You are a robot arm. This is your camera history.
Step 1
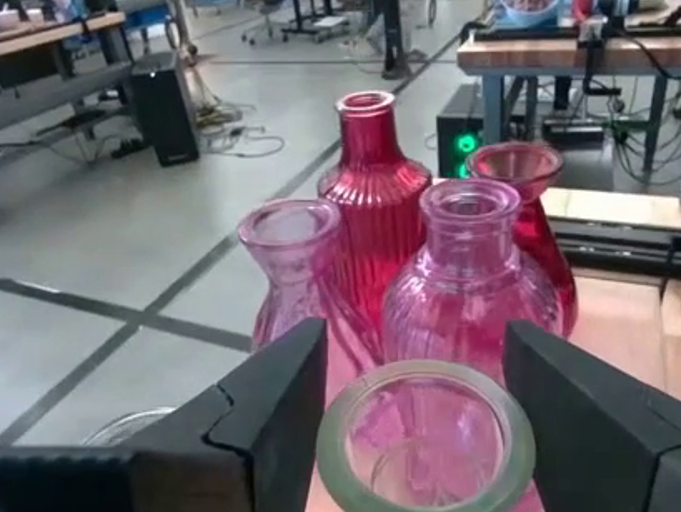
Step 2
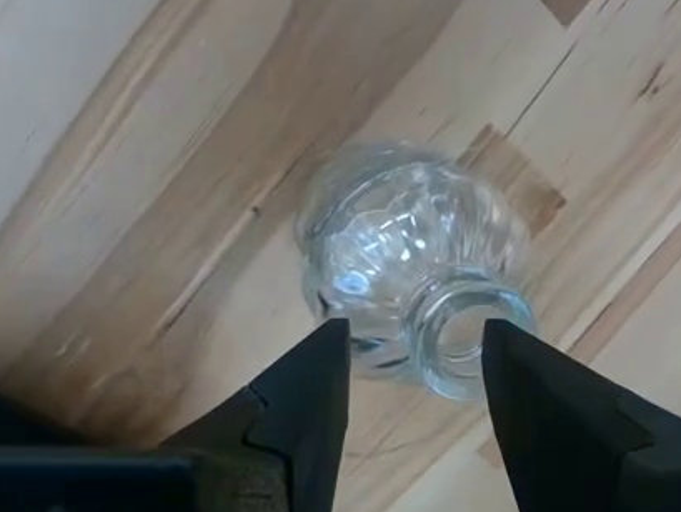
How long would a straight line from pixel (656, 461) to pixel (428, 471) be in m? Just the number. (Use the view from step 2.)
0.17
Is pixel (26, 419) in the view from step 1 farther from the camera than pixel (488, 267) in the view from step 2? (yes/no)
Yes.
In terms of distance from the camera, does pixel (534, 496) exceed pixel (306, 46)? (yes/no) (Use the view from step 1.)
No.
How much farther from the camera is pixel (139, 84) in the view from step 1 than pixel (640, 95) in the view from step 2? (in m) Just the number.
3.18
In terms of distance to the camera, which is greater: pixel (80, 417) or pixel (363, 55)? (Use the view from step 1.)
pixel (363, 55)
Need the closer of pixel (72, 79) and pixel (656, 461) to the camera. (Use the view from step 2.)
pixel (656, 461)
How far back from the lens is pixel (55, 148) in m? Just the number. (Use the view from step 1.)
4.09
